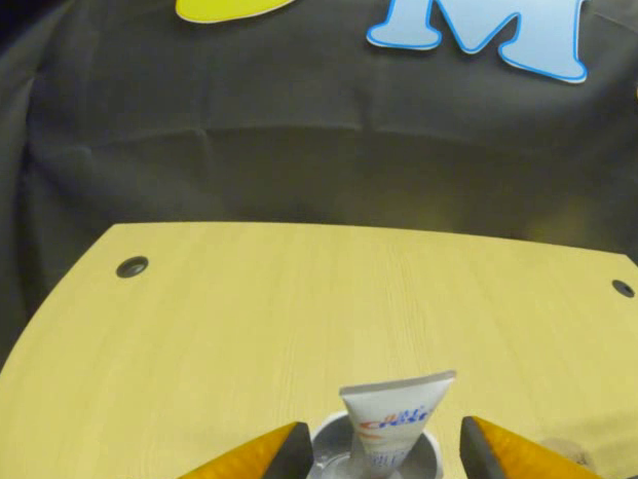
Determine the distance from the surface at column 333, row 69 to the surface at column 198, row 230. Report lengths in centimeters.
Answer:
Roughly 42.1 cm in a straight line.
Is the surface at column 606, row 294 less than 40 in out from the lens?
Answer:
yep
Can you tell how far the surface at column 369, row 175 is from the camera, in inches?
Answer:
24.1 in or so.
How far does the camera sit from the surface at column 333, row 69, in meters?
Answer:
Depth: 0.535 m.
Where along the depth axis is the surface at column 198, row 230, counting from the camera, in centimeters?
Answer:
The depth is 60.7 cm.
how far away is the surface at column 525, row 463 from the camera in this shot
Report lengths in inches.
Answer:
Approximately 2.8 in.
